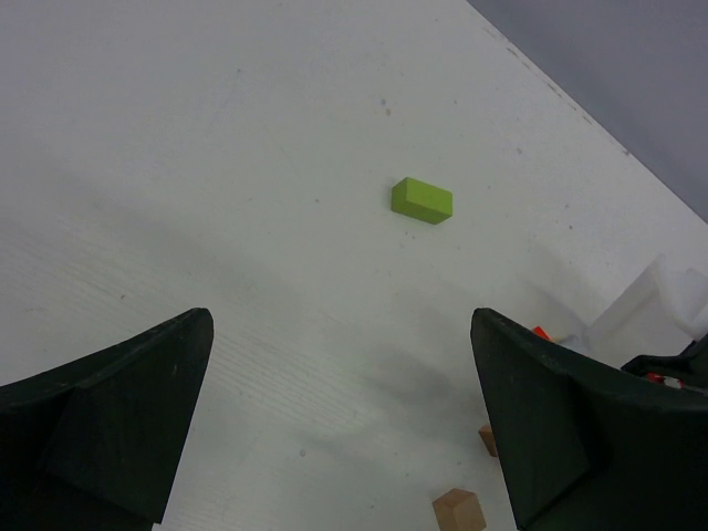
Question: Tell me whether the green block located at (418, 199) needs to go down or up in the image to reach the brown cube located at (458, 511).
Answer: down

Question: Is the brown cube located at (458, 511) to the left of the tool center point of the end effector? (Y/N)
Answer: N.

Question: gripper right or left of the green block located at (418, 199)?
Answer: left

